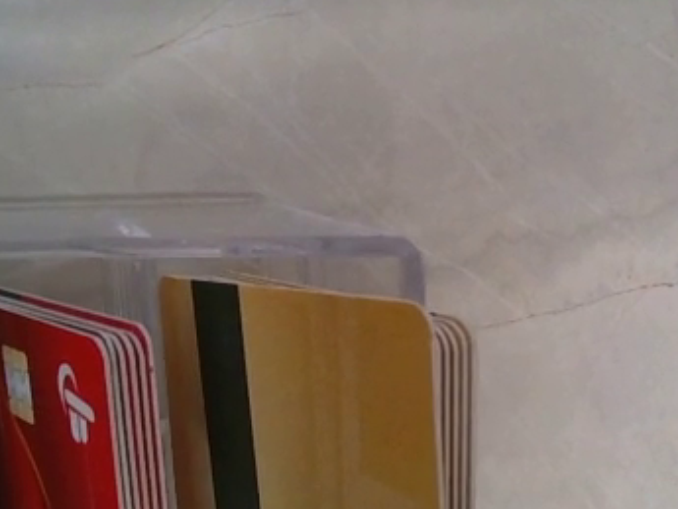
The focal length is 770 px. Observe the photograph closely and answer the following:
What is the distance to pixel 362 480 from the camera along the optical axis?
0.297 ft

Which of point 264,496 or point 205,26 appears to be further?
point 205,26

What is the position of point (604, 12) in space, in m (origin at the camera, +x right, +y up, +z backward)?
(0.052, 0.047, -0.152)

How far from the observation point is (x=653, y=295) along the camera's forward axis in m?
0.16

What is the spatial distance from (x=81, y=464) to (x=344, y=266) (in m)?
0.07

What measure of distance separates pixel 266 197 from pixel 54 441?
64mm

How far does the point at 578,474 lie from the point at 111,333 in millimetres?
111

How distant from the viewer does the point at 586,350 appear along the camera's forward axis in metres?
0.16

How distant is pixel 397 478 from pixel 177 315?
0.164 ft

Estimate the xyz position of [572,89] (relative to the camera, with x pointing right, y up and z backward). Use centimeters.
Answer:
(4.7, 3.3, -15.3)

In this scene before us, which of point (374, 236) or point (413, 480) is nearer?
point (413, 480)

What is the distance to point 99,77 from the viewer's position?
151 mm

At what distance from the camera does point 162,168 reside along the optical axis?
0.504 ft

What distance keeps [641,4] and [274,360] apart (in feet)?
0.34

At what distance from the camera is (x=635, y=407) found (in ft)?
0.53

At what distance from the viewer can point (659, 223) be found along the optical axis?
15.7 cm

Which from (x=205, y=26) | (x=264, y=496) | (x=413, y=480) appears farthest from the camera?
(x=205, y=26)

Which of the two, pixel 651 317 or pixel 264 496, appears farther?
pixel 651 317

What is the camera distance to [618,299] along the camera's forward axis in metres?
0.16

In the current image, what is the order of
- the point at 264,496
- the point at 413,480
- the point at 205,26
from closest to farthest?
the point at 413,480 < the point at 264,496 < the point at 205,26

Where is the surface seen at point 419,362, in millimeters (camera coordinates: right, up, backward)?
(9, -12, -82)

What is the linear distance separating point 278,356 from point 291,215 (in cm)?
5.7

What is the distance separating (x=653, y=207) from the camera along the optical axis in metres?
0.16
